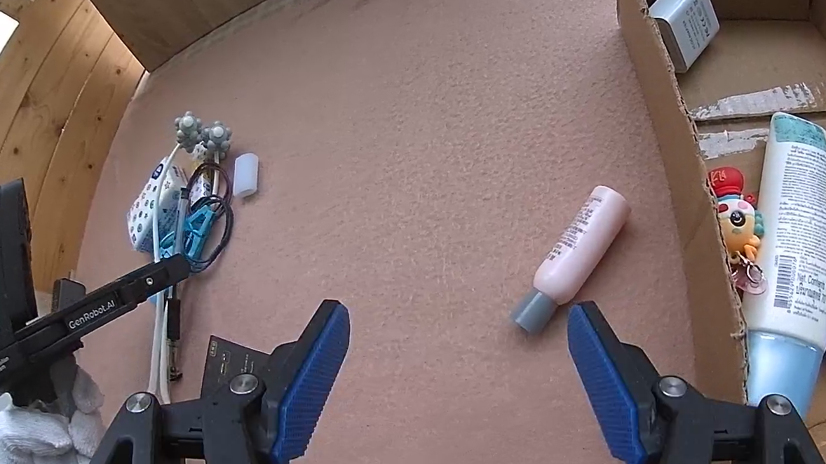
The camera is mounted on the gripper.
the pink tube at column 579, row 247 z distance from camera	16 cm
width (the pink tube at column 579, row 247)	2 cm
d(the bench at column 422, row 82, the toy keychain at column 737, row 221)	20 cm
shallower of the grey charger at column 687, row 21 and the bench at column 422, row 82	the grey charger
